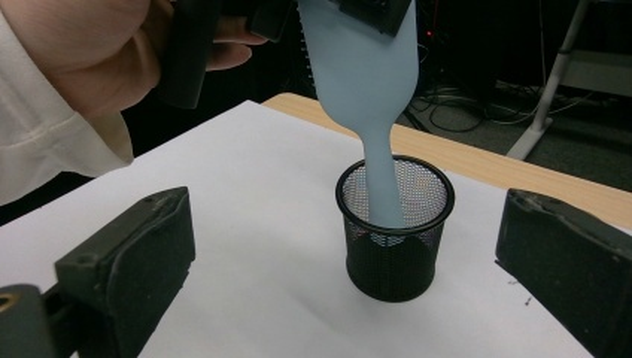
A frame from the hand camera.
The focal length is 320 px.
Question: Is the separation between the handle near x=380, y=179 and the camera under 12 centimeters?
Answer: nope

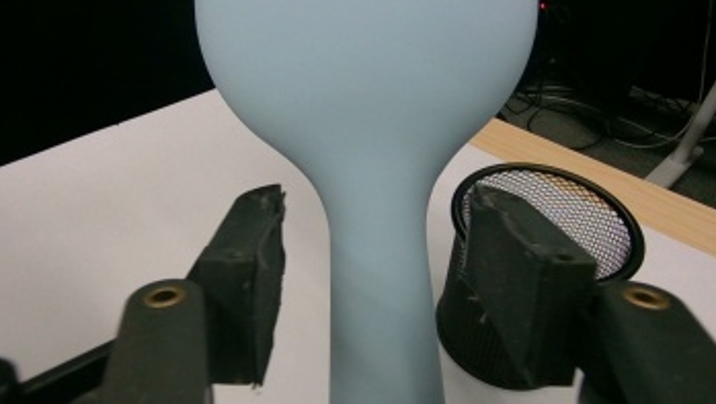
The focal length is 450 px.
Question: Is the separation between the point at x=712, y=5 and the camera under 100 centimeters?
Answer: nope

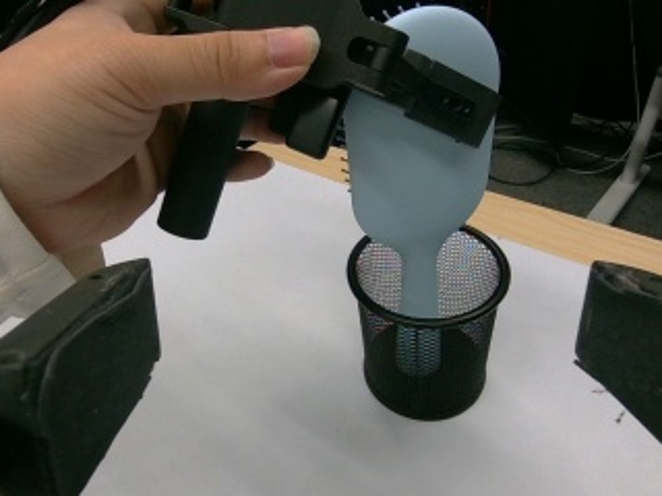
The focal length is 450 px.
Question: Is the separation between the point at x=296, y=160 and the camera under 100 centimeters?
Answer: yep

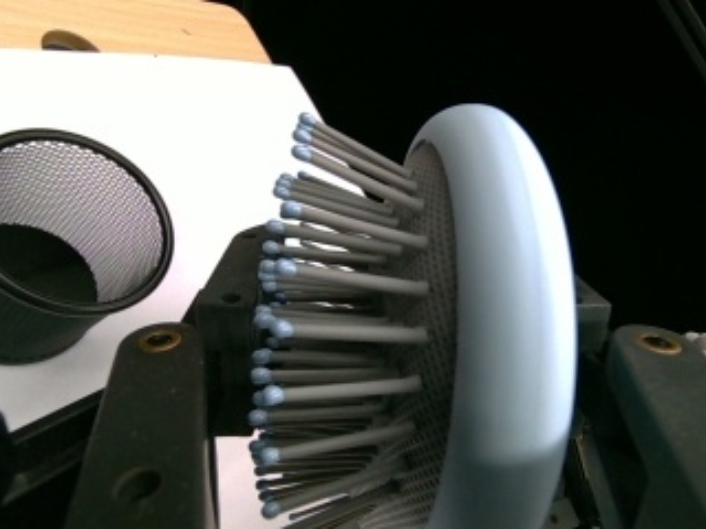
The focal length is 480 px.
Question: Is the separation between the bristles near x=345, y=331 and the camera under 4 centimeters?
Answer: nope

